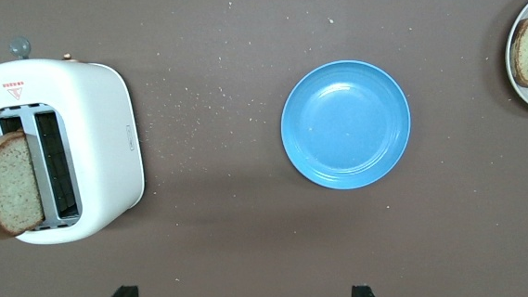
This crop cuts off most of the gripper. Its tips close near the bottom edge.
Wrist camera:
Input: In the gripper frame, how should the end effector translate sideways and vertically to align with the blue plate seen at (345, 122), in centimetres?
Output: 13.0cm right, 8.0cm up.
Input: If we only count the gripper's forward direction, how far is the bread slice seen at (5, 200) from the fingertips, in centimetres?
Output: About 20.9cm.
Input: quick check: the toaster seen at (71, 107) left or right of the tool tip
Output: Left.
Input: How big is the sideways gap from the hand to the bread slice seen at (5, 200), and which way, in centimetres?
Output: 26.7cm left.
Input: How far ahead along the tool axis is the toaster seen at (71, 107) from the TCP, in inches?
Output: About 10.0in.
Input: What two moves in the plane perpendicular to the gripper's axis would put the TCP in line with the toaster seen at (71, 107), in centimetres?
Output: 21.6cm left, 9.7cm up.
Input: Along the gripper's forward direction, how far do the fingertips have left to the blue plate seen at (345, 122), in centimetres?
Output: About 41.1cm.
